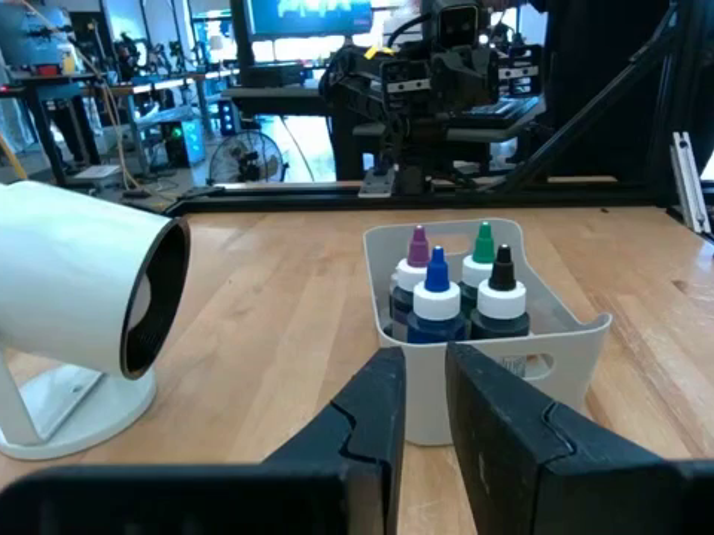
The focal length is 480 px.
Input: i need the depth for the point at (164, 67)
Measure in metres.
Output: 4.128m.
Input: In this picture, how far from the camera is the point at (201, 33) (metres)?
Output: 4.174m.
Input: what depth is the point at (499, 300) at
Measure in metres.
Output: 0.278m.
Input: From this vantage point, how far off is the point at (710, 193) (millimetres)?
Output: 672mm.
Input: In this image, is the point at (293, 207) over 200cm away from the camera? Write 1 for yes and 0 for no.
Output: 0
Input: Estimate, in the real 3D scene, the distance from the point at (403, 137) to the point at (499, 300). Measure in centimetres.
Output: 47.1cm.
